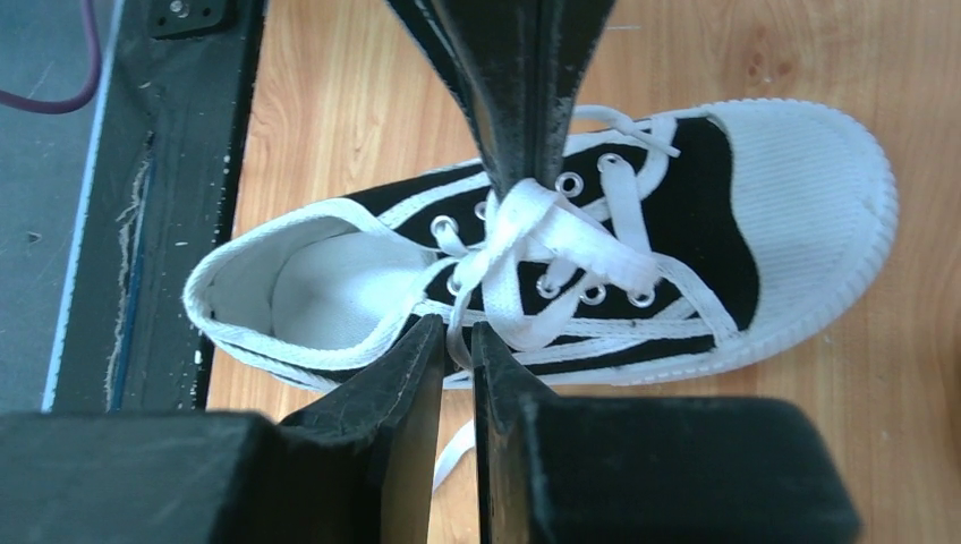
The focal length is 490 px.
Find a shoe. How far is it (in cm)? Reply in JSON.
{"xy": [648, 272], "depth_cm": 11.5}
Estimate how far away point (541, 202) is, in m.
0.106
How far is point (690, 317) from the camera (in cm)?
15.5
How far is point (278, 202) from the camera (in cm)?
27.6
